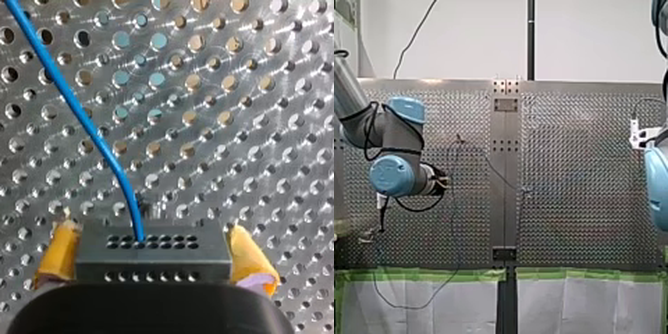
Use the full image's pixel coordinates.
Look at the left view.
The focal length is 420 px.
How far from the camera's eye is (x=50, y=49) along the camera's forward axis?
222 mm

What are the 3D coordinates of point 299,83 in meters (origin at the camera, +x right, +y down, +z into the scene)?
(0.073, -0.045, 0.237)

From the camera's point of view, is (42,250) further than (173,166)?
Yes

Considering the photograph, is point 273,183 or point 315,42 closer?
point 315,42

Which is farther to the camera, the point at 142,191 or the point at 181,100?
the point at 142,191

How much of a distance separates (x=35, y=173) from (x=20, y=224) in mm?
38

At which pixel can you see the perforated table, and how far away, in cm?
(308, 139), 25.0 cm

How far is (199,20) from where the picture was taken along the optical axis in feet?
0.73

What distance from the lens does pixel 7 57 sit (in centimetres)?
22.3

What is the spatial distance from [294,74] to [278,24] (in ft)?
0.09

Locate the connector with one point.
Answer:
[155, 263]

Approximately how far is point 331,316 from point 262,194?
0.11 meters

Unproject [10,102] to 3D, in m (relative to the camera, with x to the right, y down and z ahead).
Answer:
(-0.088, -0.036, 0.232)

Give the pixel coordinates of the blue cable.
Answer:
(81, 116)

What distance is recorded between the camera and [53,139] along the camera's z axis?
24.2cm

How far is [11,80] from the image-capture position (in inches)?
9.07

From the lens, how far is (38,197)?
0.26 metres

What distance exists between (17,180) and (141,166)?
7.6 centimetres

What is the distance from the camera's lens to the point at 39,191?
254 mm

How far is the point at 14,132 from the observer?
23.9 cm
